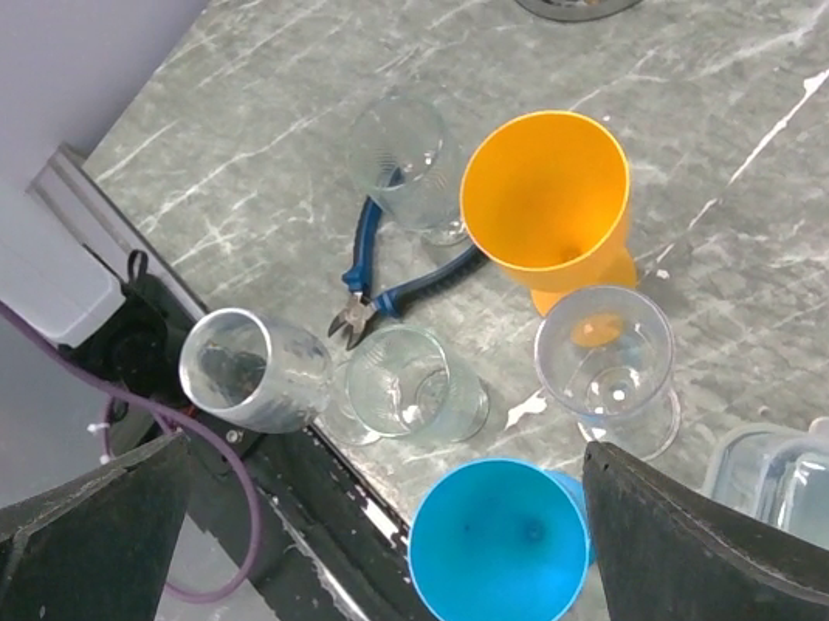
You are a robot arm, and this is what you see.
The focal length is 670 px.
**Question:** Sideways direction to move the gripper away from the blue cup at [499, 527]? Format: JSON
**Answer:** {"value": "left"}

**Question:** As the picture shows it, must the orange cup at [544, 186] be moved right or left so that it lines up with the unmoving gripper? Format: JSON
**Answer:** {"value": "left"}

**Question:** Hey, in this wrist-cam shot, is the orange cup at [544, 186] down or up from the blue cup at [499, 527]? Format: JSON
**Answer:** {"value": "up"}

